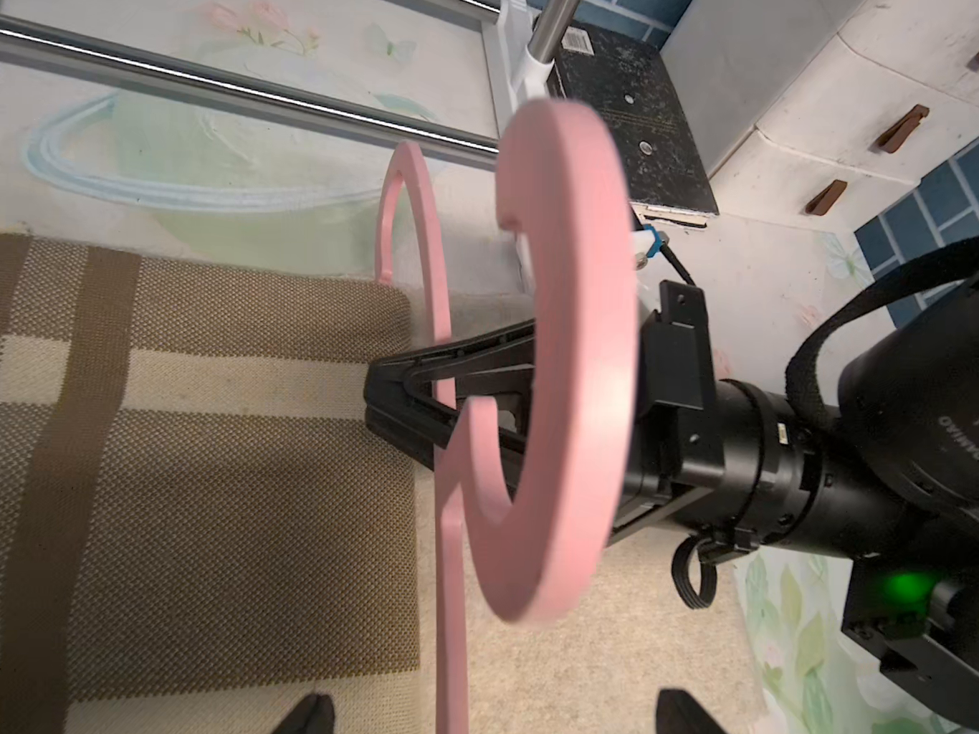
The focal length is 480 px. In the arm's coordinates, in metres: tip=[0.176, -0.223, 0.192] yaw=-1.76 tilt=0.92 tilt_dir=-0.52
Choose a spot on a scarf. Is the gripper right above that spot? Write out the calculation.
Scarf: pixel (119, 489)
Where the gripper would land: (370, 663)
Offset right in the picture ~ -0.111 m
Offset up in the picture ~ 0.065 m
Picture right, in the arm's axes = (cos(yaw), sin(yaw)) = (cos(-1.76), sin(-1.76)) = (-0.188, -0.982)
Picture up, in the arm's axes = (-sin(yaw), cos(yaw)) = (0.982, -0.188)
Move = offset right * picture right + offset up * picture up = -0.111 * (-0.188, -0.982) + 0.065 * (0.982, -0.188) = (0.085, 0.097) m
Goal = tip + move = (0.176, -0.223) + (0.085, 0.097) = (0.261, -0.126) m
Distance to move = sqrt(0.085**2 + 0.097**2) = 0.129 m
Lined up (within 0.02 m)? 0.129 >= 0.02, so no
